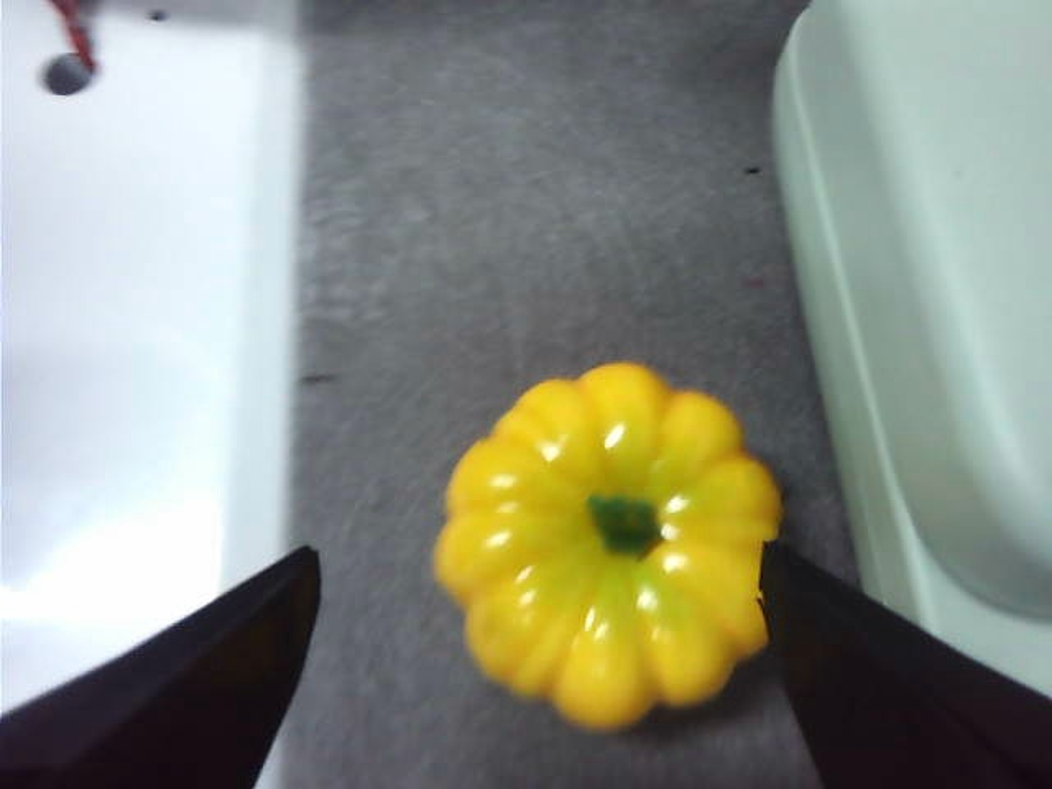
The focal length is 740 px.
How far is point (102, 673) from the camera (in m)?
0.083
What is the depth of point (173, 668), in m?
0.083
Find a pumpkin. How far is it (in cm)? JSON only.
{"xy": [609, 533], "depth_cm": 15.6}
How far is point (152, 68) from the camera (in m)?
0.270
